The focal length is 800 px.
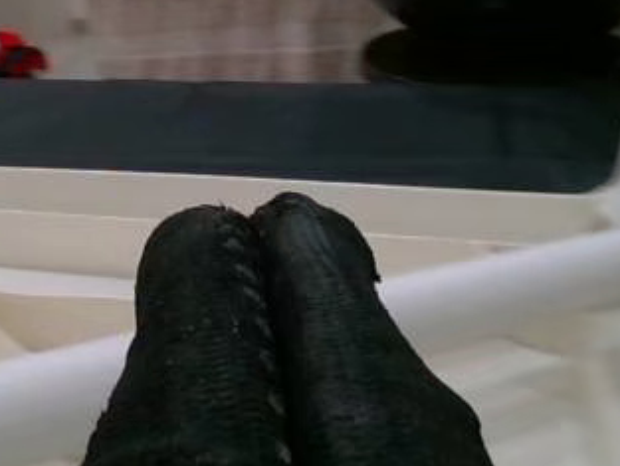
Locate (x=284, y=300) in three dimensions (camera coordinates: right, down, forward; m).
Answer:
(-0.003, 0.006, 0.078)

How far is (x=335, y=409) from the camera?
0.210ft

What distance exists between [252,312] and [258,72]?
1.033m

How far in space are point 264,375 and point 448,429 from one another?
1.5 centimetres

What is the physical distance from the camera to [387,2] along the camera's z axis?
80.8 centimetres

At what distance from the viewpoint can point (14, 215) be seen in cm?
39.7

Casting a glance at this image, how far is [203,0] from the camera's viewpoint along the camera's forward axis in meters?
1.055

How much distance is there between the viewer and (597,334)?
0.334 m

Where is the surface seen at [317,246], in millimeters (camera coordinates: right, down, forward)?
(1, 1, 86)

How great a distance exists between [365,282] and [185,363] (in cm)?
2.5

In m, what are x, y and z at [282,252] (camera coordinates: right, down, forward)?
(-0.003, 0.002, 0.086)

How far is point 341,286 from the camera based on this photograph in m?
0.079

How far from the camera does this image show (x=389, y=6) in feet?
2.654

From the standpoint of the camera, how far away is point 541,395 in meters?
0.313

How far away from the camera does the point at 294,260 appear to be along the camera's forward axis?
0.083m

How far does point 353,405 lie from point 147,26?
3.550ft

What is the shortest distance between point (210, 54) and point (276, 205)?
3.354 ft
